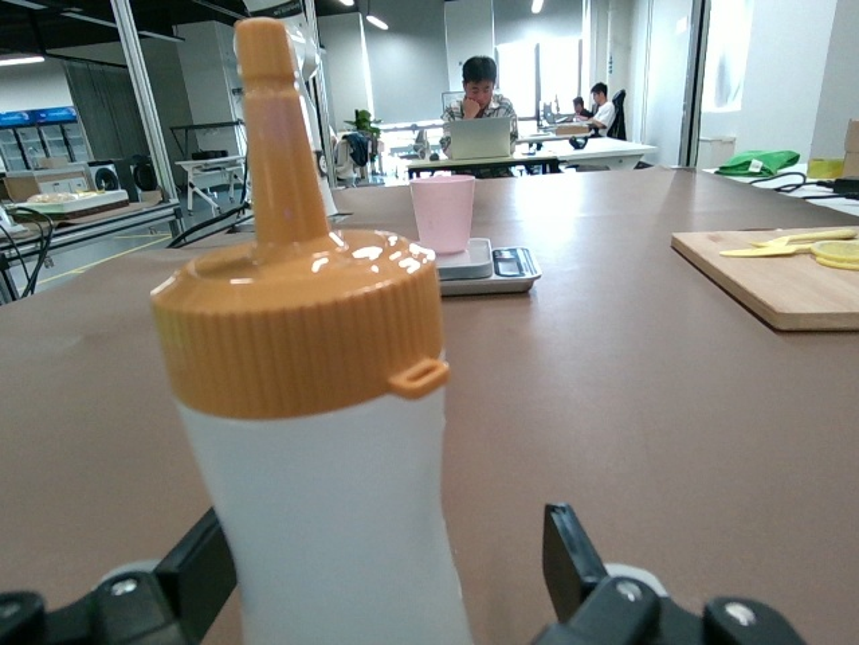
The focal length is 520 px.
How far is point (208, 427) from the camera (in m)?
0.089
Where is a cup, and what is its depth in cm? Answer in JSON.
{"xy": [443, 200], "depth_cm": 57.7}
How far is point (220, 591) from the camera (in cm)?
13.4
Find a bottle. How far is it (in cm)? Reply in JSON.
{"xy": [299, 335], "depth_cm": 8.1}
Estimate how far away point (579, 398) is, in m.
0.354
